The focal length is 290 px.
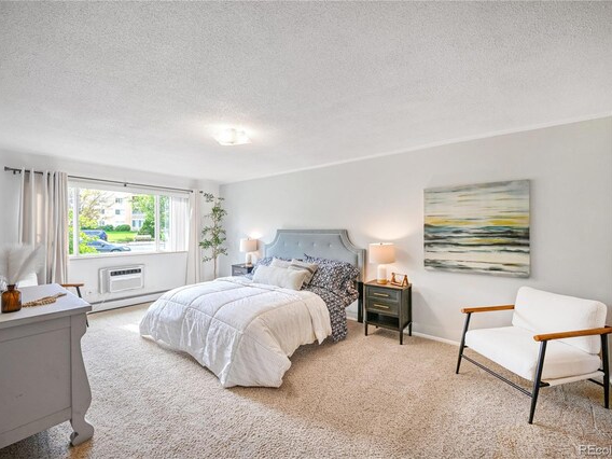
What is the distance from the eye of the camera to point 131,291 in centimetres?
507

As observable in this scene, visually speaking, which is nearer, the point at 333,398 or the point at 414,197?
the point at 333,398

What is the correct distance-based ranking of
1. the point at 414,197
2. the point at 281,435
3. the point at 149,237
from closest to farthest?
the point at 281,435, the point at 414,197, the point at 149,237

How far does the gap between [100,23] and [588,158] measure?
12.8ft

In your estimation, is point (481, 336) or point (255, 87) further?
point (481, 336)

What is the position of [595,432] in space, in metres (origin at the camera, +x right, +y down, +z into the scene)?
(1.92, 1.35, 1.93)

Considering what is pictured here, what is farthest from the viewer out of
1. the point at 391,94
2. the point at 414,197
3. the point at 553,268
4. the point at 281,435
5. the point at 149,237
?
the point at 149,237

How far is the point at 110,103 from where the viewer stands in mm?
2390

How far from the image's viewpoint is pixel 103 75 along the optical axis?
1951 millimetres

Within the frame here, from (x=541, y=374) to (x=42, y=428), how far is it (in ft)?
10.6

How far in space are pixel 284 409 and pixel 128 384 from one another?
1.45 meters

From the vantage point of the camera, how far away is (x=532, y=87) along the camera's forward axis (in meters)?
2.16

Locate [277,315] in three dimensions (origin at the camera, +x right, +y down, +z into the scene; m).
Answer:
(-0.28, 0.84, 2.81)

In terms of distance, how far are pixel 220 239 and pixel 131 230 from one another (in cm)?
163

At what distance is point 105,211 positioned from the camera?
16.1 feet

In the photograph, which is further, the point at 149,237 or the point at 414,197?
the point at 149,237

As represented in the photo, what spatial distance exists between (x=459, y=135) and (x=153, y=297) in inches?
220

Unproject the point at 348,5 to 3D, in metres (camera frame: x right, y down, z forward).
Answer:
(0.20, -1.04, 1.35)

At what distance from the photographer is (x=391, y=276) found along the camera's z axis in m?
3.85

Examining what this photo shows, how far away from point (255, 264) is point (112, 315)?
7.69 ft

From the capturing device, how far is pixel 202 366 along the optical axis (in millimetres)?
2855

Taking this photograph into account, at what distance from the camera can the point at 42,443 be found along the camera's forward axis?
1.83m

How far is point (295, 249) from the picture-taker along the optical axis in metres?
4.82
